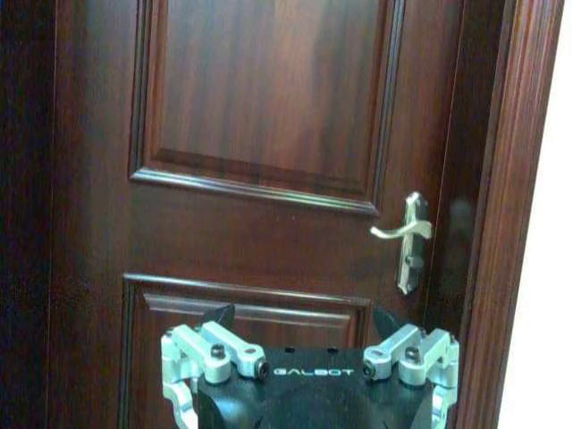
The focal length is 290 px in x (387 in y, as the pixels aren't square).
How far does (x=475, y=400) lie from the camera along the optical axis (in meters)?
0.484

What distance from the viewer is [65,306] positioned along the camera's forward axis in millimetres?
524

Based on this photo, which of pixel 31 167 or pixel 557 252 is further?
pixel 557 252

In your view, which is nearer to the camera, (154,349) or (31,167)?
(31,167)

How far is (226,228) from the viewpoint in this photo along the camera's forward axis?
0.541 meters

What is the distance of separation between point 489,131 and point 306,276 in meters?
0.360

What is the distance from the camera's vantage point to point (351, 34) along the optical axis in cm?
53.2

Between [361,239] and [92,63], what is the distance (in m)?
0.530

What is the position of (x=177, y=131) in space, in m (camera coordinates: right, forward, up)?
(-0.198, 0.520, 0.115)

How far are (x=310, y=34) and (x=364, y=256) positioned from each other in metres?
0.324

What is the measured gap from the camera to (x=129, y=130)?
20.15 inches

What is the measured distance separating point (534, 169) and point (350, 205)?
0.289 m

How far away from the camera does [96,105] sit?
0.502m

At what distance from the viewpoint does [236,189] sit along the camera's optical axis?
21.13 inches

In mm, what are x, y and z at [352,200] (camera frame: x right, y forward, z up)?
(120, 560, 25)

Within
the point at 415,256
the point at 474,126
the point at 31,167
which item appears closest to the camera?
the point at 31,167

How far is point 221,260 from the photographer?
545 millimetres

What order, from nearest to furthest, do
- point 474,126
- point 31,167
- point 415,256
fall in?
1. point 31,167
2. point 474,126
3. point 415,256

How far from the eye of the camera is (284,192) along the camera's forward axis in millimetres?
546

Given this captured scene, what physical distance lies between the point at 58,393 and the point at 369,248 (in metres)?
0.612

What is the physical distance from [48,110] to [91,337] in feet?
0.993

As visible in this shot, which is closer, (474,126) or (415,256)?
(474,126)

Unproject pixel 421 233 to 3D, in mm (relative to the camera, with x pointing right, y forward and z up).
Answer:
(241, 535, -21)
